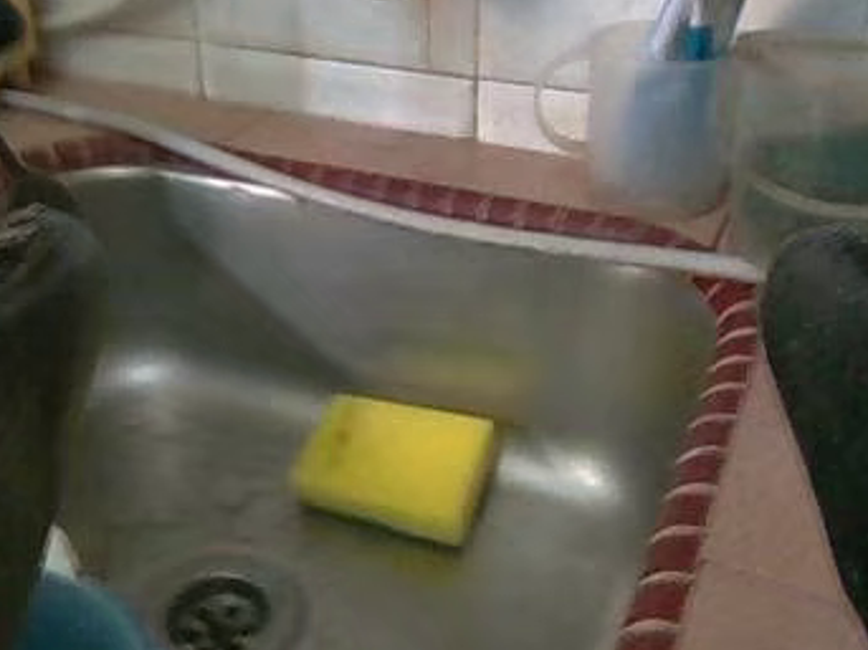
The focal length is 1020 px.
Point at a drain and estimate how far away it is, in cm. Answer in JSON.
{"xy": [226, 613], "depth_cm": 50.2}
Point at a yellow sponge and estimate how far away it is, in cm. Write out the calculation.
Pixel: (406, 469)
Edge pixels: (313, 436), (483, 487)
Apparent size = √((483 − 313)² + (487 − 436)²) = 177 px
Real size ≈ 9.7 cm
Distance from the camera = focal length × real size ÷ apparent size = 1020 × 9.7 ÷ 177 = 55.9 cm
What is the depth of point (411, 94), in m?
0.605
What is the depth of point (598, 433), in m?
0.506
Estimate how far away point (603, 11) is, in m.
0.531
